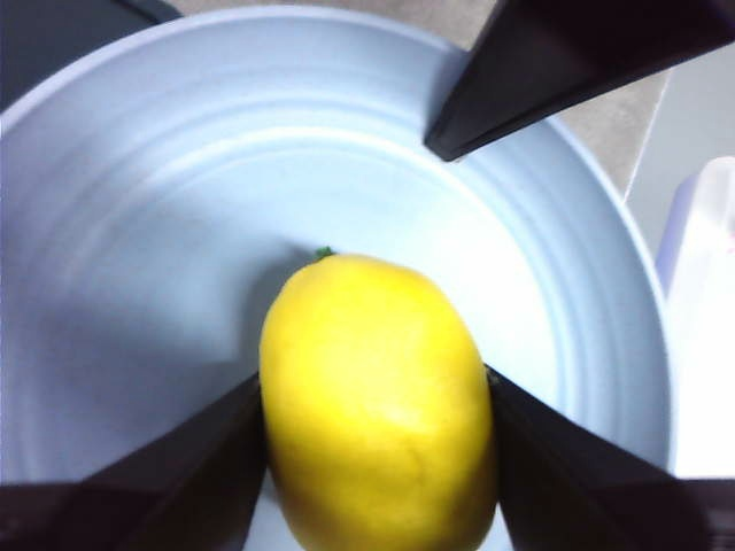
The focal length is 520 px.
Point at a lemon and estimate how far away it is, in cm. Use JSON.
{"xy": [376, 390], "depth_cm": 9.9}
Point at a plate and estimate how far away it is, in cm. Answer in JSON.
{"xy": [182, 167], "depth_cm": 17.5}
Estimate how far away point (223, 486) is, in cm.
9.5
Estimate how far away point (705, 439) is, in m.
0.26
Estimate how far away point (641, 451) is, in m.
0.18
